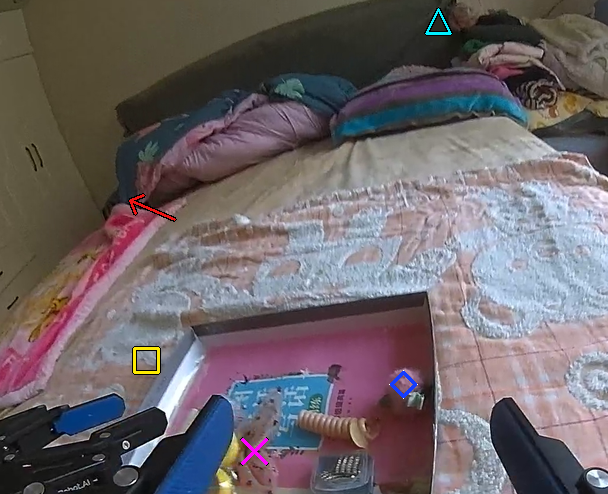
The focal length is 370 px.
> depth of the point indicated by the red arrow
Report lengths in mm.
~1385 mm
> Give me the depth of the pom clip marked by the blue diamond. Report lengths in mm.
~259 mm
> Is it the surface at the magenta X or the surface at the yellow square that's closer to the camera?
the surface at the magenta X
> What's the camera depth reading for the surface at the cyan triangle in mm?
~1596 mm
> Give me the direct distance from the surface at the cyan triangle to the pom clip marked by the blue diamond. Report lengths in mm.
~1987 mm
